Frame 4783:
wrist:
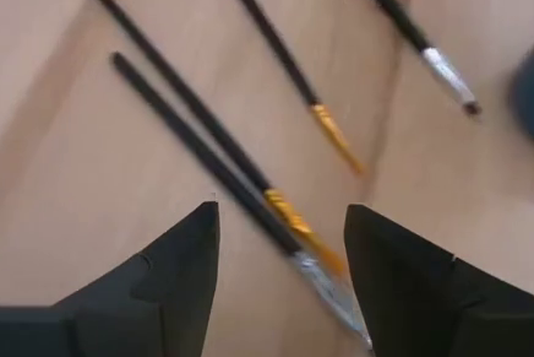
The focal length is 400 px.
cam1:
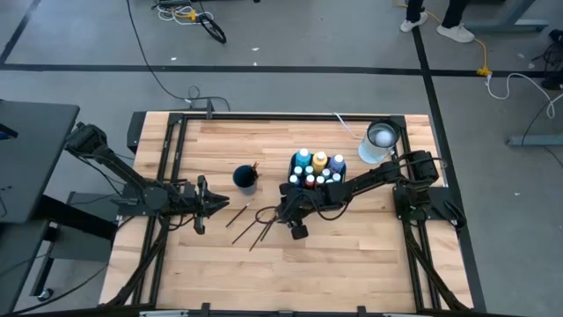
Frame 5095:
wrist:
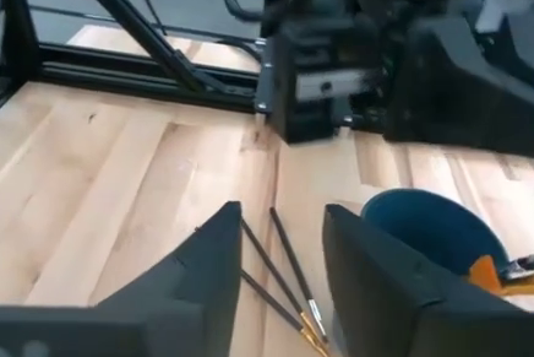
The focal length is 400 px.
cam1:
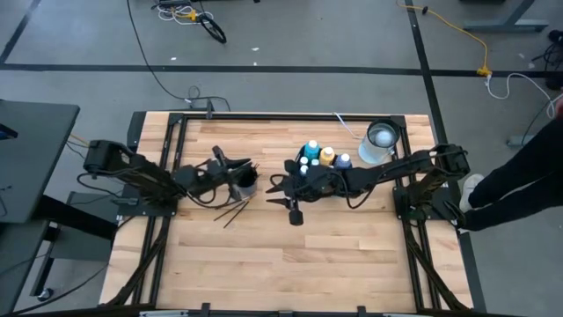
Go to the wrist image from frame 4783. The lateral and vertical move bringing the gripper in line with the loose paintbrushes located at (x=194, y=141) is 3.3 centimeters to the left and 1.6 centimeters up.
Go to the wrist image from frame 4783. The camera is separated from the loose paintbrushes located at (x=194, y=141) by 15.1 centimeters.
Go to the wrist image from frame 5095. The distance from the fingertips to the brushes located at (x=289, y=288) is 23.7 centimeters.
